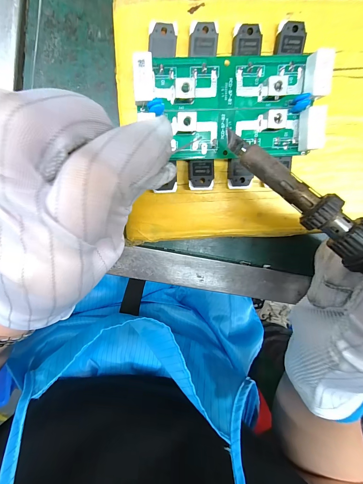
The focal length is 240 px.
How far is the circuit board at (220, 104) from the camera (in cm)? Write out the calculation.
Edges: (132, 85), (331, 85)
Actual size ≈ 11.3 cm
Size in the image = 331 - 132 = 199 px
Distance from the camera = focal length * actual size / size in the image = 240 * 11.3 / 199 = 13.6 cm
